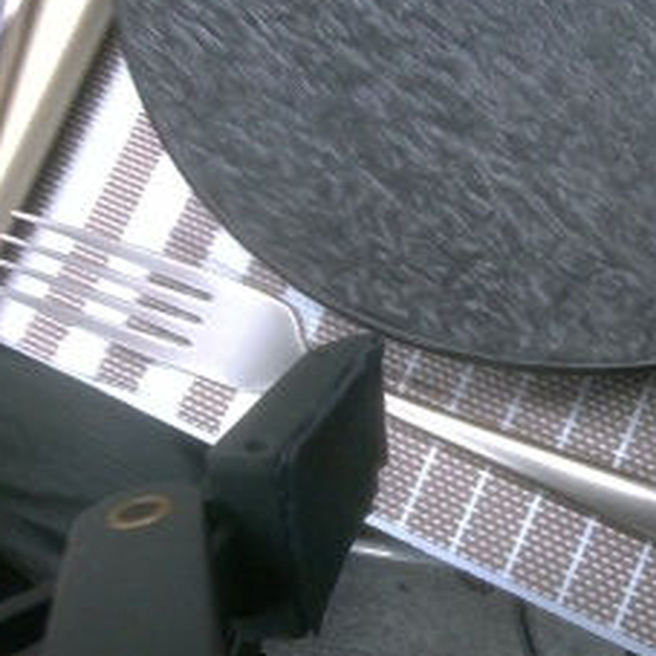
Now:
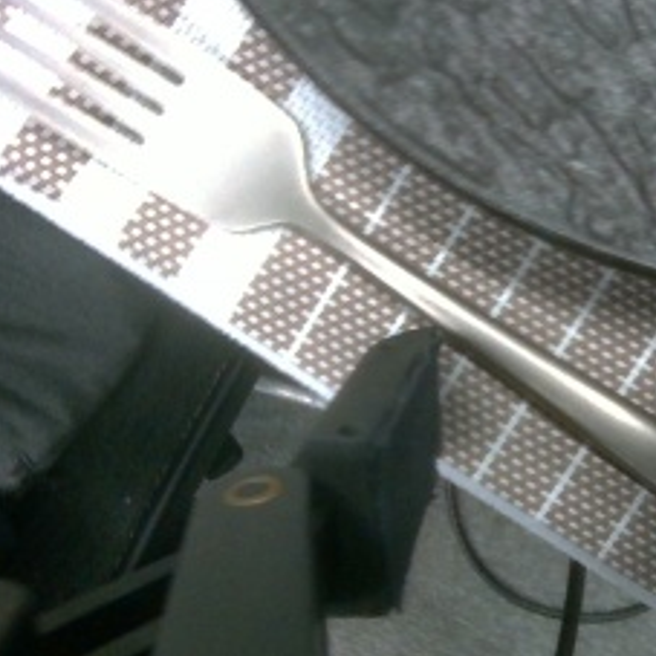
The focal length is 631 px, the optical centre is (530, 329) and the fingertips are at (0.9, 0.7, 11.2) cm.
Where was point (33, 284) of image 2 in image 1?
[117, 467]
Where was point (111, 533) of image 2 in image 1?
out of view
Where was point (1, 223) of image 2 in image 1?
[95, 421]
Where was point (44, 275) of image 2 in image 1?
[127, 458]
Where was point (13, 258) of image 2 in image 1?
[103, 448]
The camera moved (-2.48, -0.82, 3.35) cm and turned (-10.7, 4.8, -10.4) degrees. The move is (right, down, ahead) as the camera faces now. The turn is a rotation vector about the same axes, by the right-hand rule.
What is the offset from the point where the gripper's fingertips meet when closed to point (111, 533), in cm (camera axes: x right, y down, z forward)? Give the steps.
Same point in image 1: out of view, so can't triangulate
Depth: about 25.3 cm
Right of the camera: about -17.0 cm
Down from the camera: about 8.3 cm
Offset = (right, down, depth) - fingertips = (-17.0, 8.3, 25.3) - (0.9, 0.7, 11.2) = (-17.9, 7.6, 14.1) cm
Between the fingers? no
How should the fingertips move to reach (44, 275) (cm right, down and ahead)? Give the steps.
Same point in image 1: (127, 458)
Lens distortion: small, but there's too little parallax to triangulate reliably
Depth: about 21.0 cm
Right of the camera: about -16.4 cm
Down from the camera: about -1.8 cm
Offset = (right, down, depth) - fingertips = (-16.4, -1.8, 21.0) - (0.9, 0.7, 11.2) = (-17.3, -2.5, 9.8) cm
Between the fingers? no
